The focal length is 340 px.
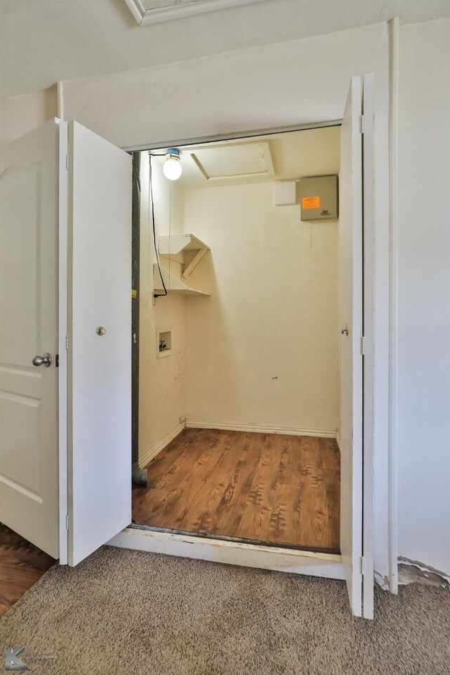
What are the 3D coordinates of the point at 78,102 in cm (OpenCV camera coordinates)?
(-78, -125, 182)

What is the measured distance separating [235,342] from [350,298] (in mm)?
2240

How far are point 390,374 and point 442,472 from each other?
0.48 m

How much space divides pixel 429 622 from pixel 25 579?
5.51 feet

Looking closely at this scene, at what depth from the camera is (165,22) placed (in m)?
1.46

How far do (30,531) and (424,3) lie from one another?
2.85m

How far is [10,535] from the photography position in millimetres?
1829

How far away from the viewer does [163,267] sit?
295 centimetres

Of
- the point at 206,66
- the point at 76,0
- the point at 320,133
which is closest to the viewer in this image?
the point at 76,0

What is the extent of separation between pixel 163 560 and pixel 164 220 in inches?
98.2

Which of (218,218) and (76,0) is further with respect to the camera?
(218,218)

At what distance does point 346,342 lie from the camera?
4.74 feet

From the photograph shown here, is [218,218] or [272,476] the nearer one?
[272,476]

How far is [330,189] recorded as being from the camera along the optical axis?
10.2ft

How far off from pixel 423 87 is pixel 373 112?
0.36 meters

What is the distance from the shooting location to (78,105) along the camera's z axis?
5.97ft

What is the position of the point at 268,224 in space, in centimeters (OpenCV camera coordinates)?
(43, -111, 337)

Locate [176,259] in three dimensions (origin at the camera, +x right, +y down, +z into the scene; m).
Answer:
(-0.46, -0.75, 3.27)

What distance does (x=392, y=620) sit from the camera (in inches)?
51.5

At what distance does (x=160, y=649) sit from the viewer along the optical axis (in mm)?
1196

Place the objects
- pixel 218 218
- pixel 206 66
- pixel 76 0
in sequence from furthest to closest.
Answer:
pixel 218 218 → pixel 206 66 → pixel 76 0

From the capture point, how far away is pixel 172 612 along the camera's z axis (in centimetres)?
135

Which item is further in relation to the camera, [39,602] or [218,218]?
[218,218]
